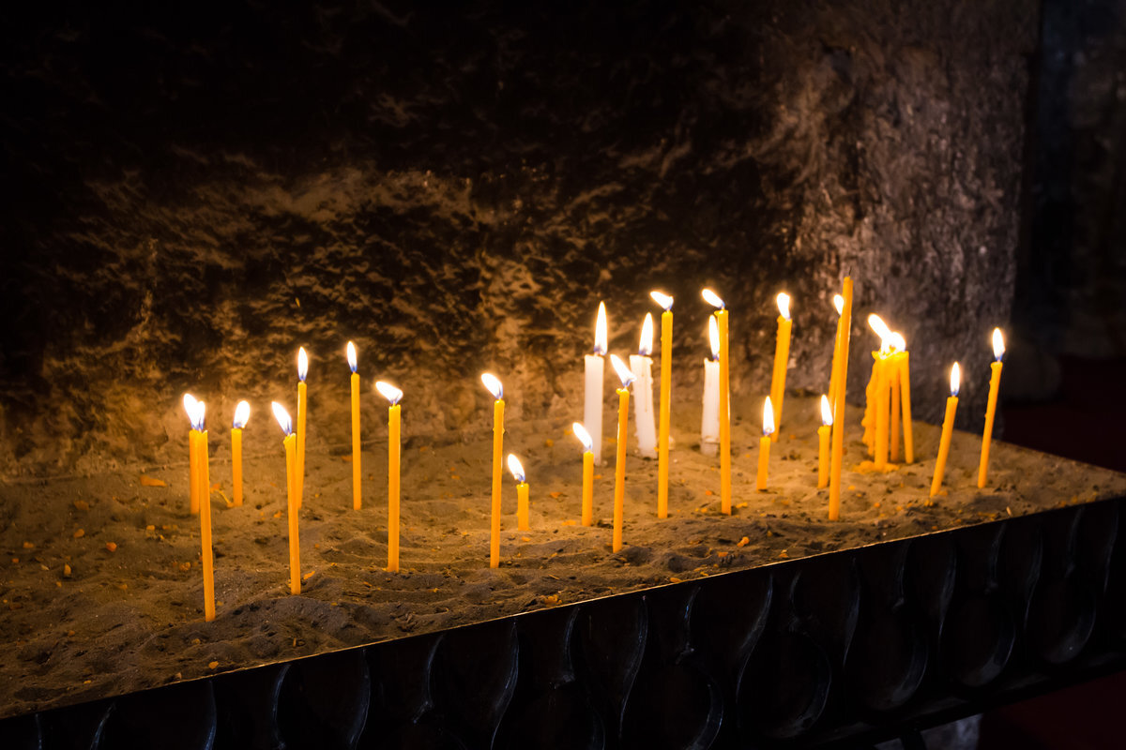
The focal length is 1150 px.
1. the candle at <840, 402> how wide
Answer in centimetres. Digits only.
0.7
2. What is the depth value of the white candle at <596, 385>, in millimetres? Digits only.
926
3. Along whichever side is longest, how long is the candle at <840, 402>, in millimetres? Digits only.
178
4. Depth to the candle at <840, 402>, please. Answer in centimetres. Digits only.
84.8
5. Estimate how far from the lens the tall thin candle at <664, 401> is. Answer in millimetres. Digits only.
843
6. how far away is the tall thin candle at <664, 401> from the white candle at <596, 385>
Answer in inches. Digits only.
3.8
